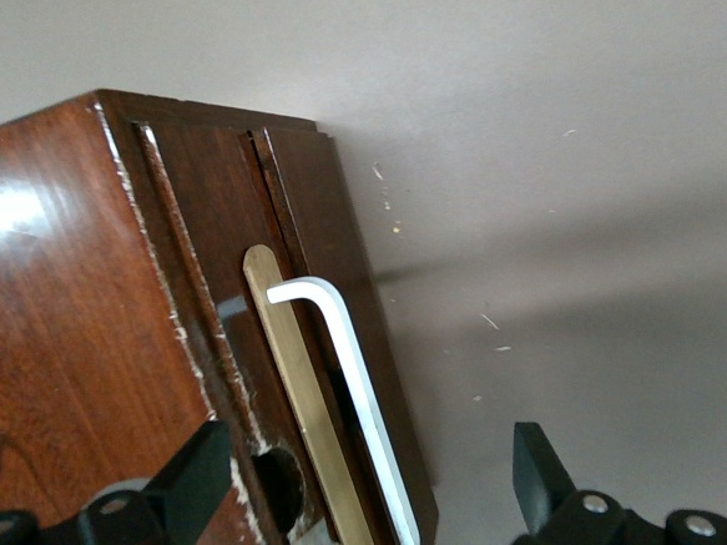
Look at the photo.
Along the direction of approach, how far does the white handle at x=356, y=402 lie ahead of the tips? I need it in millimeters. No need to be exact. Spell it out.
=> Fifty-four millimetres.
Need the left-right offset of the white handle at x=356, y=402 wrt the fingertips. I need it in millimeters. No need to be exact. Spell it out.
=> Eleven millimetres to the left.
